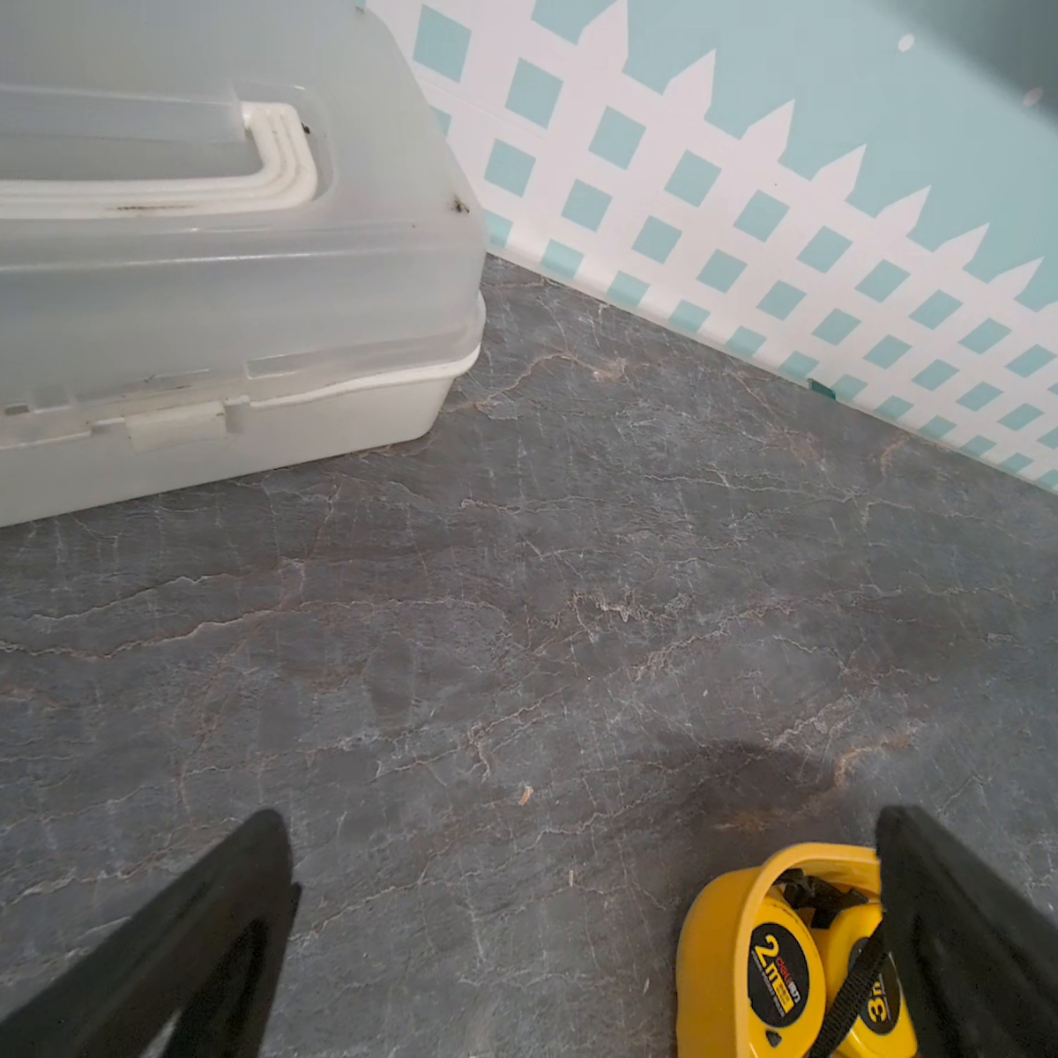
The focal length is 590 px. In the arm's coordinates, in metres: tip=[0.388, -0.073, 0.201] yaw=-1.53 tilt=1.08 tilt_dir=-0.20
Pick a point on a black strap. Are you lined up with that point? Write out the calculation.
Black strap: at (866, 964)
Going straight down, the gripper lands at: (393, 885)
Error right in the image ≈ 0.205 m
Error up in the image ≈ -0.028 m
Image right, in the arm's axes = (cos(yaw), sin(yaw)) = (cos(-1.53), sin(-1.53)) = (0.041, -0.999)
Image up, in the arm's axes = (-sin(yaw), cos(yaw)) = (0.999, 0.041)
Move = error right × image right + error up × image up = 0.205 × (0.041, -0.999) + (-0.028) × (0.999, 0.041) = (-0.020, -0.206) m
New position = tip + move = (0.388, -0.073) + (-0.020, -0.206) = (0.368, -0.279) m
Distance to move = √((-0.020)² + (-0.206)²) = 0.207 m
Lined up (within 0.02 m)? 0.207 ≥ 0.02, so no
